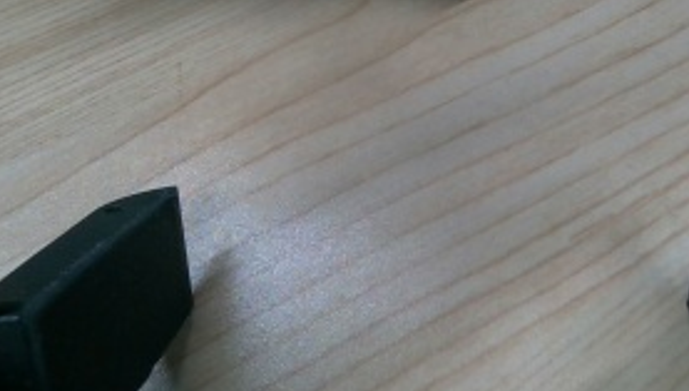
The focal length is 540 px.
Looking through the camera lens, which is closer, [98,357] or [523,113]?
[98,357]

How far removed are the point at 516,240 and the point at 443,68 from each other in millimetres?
38

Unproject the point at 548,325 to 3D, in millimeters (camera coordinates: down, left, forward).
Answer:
(22, -35, 89)

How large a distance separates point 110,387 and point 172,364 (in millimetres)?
21

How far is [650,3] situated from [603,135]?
0.039 m

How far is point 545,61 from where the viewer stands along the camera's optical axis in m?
0.109

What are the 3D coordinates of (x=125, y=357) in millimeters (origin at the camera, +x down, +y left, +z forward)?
(20, 27, 70)

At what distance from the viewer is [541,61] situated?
109 millimetres

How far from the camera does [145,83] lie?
0.351ft

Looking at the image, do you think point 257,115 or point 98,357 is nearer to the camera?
point 98,357

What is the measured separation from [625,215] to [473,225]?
1.14 inches

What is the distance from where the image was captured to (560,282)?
0.302 ft

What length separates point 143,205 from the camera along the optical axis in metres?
0.075

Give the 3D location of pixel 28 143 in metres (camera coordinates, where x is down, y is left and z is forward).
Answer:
(-0.010, 0.058, 0.102)

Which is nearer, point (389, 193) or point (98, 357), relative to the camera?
point (98, 357)

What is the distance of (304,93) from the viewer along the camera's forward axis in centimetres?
10.6

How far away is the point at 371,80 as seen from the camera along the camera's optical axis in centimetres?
10.7

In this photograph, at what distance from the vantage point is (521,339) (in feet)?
0.290

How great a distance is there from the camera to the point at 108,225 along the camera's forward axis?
70mm

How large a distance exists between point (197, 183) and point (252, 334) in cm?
2.9
